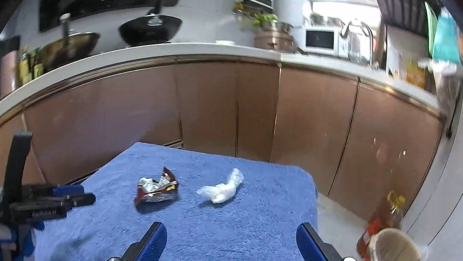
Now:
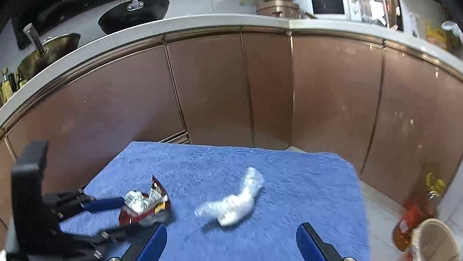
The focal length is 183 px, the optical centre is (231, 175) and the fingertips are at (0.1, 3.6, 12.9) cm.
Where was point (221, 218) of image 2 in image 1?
[213, 198]
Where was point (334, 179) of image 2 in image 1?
[295, 183]
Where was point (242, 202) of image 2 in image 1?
[228, 189]
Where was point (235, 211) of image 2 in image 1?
[223, 194]
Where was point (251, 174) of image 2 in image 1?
[235, 172]
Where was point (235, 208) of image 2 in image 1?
[223, 192]
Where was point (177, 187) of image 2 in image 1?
[180, 178]
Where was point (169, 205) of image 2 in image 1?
[177, 187]
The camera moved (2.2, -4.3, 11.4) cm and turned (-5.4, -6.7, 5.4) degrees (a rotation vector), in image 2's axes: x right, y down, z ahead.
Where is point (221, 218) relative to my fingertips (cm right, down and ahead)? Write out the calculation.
In image 1: (213, 198)
Lens distortion: small
Without the rotation = (213, 198) rotated by (5.4, 6.7, -5.4) degrees = (236, 181)
Shift in y = 181 - 218 = -37 px
Pixels from centre = 181 - 175 = 6 px
Depth = (focal length * move down - pixels from centre * move ahead) / shift = (183 * (-4.3) - 6 * 11.4) / (-37) = (-786.9 - 68.4) / (-37) = -855.3 / (-37) = 23.1 cm
Right of the camera ≈ -1.3 cm
Down from the camera ≈ 5.6 cm
From the fingertips = (right, down, depth) - fingertips = (-1.3, 5.6, 23.1) - (0.1, 3.6, 12.9) = (-1.4, 2.0, 10.2) cm
Between the fingers? no
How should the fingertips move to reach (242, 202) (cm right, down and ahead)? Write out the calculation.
In image 1: (228, 189)
Lens distortion: small
Without the rotation = (228, 189) rotated by (5.4, 6.7, -5.4) degrees = (250, 171)
Shift in y = 171 - 202 = -31 px
Pixels from centre = 171 - 175 = -4 px
Depth = (focal length * move down - pixels from centre * move ahead) / shift = (183 * (-4.3) - (-4) * 11.4) / (-31) = (-786.9 - (-45.6)) / (-31) = -741.3 / (-31) = 23.9 cm
Right of the camera = (x - centre x) * depth / focal length = (242 - 231) * 23.9 / 183 = 1.4 cm
Down from the camera = (y - centre y) * depth / focal length = (202 - 175) * 23.9 / 183 = 3.5 cm
From the fingertips = (right, down, depth) - fingertips = (1.4, 3.5, 23.9) - (0.1, 3.6, 12.9) = (1.3, -0.1, 11.0) cm
Between the fingers? no
